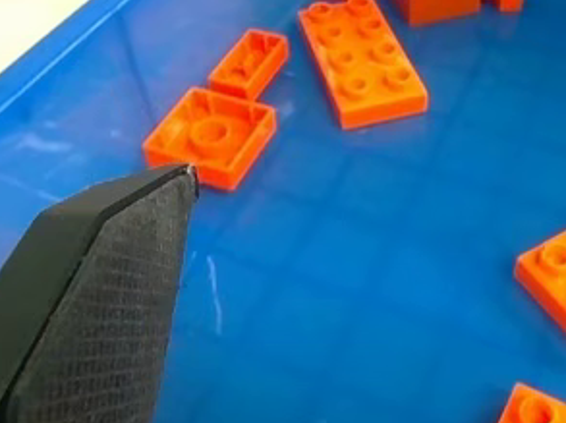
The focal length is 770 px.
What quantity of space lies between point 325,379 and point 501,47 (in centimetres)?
14.9

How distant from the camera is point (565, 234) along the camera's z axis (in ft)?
0.677

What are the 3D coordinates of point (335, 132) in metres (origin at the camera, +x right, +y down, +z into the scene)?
(0.018, -0.027, 0.253)

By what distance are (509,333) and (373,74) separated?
0.336 feet

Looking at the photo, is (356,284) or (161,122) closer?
(356,284)

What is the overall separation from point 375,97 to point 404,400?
0.103 meters

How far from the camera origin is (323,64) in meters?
0.264

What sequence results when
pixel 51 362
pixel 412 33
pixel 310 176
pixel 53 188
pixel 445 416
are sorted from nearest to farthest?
pixel 51 362 → pixel 445 416 → pixel 53 188 → pixel 310 176 → pixel 412 33

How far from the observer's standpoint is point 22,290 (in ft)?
0.235

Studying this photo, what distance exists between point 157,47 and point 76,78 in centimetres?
3.5

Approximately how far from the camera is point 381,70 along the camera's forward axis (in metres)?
0.258

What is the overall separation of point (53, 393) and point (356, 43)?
8.64 inches

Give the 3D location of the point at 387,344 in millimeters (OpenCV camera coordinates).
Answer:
(28, 35, 202)

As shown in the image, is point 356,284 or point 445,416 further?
point 356,284

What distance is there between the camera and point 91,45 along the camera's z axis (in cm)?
20.8

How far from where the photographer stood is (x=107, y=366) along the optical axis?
0.077m

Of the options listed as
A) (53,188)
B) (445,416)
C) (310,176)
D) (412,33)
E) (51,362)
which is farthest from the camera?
(412,33)

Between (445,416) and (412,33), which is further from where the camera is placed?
(412,33)

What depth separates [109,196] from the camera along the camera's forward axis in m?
0.087

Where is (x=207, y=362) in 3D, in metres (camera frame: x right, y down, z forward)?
(-0.019, 0.038, 0.204)

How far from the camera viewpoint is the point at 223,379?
0.200 meters

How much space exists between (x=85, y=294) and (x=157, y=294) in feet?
0.057

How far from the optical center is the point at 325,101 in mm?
263
